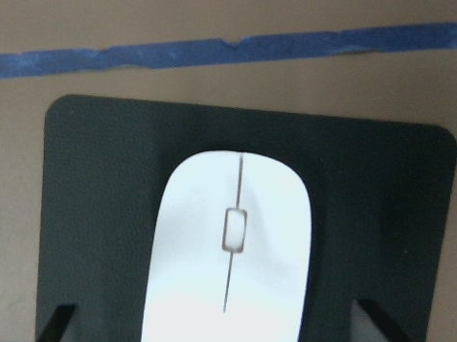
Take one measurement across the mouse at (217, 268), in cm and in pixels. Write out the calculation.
Actual size: about 6.0 cm
Edge pixels: (151, 261), (307, 279)
Apparent size = sqrt((307 - 151)^2 + (279 - 261)^2) = 157 px
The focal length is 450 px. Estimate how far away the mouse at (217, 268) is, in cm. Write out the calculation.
Depth = focal length * actual size / apparent size = 450 * 6.0 / 157 = 17.2 cm
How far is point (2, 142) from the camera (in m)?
0.182
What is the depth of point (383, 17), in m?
0.171
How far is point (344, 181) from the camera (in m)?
0.178
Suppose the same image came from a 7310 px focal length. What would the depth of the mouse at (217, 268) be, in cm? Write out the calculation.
Depth = focal length * actual size / apparent size = 7310 * 6.0 / 157 = 279.4 cm
